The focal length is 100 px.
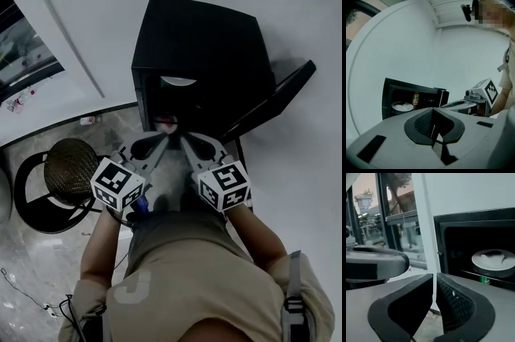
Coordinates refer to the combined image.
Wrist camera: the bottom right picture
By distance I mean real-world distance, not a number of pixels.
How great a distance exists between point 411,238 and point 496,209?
4.040 ft

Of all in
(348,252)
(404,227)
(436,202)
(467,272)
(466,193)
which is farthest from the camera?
(404,227)

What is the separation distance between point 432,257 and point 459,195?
0.48 meters

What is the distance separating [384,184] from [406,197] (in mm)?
494

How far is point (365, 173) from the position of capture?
1.21m

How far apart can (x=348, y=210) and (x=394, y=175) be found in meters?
1.97

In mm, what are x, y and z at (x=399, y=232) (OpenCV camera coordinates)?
(-458, -349, 1414)

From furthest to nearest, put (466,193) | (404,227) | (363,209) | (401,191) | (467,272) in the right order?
(363,209)
(404,227)
(401,191)
(466,193)
(467,272)

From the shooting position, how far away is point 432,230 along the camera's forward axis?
2.326 ft

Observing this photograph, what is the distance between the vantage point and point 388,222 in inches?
53.52

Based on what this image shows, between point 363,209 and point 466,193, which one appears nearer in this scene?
point 466,193

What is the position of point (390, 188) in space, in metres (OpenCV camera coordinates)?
(-0.570, -0.901, 1.116)

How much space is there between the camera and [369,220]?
1.71 metres

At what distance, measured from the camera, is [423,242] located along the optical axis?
30.55 inches

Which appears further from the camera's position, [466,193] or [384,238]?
[384,238]

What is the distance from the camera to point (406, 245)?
1.45m

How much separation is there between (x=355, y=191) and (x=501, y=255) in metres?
2.68

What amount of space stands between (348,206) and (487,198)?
2971mm

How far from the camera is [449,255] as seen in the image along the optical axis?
0.29 m

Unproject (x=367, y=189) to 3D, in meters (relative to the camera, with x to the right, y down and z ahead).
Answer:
(-1.126, -1.097, 1.351)

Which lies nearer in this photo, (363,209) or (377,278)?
(377,278)

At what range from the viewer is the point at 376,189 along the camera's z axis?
115.0cm

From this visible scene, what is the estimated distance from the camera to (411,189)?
95.6cm
